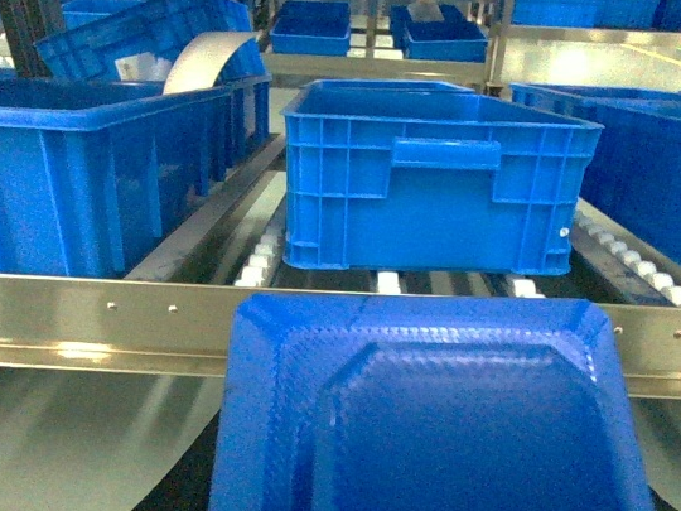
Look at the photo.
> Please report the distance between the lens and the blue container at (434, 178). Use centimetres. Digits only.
48.7
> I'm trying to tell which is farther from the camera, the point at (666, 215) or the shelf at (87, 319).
point at (666, 215)
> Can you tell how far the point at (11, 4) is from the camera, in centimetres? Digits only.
103.1
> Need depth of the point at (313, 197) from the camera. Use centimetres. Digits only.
49.2
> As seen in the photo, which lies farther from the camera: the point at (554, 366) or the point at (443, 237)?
point at (443, 237)
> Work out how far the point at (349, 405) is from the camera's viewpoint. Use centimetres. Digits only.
6.9
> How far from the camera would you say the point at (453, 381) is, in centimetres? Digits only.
7.2
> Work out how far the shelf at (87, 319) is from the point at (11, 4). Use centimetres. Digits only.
90.6
